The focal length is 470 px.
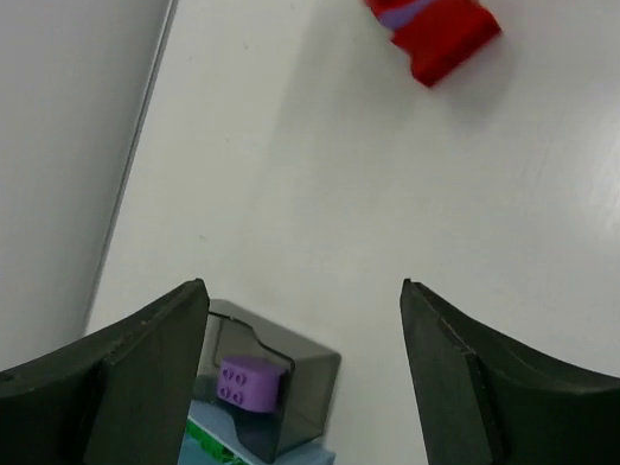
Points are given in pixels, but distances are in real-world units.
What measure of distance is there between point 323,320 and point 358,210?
95 millimetres

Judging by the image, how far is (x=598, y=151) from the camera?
272mm

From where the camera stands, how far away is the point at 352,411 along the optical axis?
0.356 m

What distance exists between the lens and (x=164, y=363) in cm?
11.3

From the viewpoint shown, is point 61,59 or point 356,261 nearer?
point 356,261

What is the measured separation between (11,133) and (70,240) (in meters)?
0.159

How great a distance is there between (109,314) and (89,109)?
10.39 inches

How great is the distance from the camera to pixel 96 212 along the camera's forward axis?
2.053 ft

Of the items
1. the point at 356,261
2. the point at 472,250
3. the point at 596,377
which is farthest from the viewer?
the point at 356,261

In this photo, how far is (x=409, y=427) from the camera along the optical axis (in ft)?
1.072

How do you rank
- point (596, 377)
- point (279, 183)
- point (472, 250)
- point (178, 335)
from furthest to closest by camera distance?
point (279, 183)
point (472, 250)
point (178, 335)
point (596, 377)

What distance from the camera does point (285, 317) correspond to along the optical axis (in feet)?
1.327

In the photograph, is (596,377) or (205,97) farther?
(205,97)

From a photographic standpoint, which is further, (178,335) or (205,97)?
(205,97)

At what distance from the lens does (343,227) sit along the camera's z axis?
377 millimetres

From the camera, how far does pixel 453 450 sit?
0.093 meters

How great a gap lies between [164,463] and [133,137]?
21.08 inches

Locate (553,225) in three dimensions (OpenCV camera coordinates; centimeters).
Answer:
(15.1, -0.4, 28.3)

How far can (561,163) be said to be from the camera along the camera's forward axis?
0.283m

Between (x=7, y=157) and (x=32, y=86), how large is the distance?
0.291ft

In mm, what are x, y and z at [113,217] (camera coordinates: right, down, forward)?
(-250, -19, 596)

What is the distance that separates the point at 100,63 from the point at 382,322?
0.493 m

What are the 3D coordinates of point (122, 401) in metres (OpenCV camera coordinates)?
(-0.036, 0.033, 0.090)
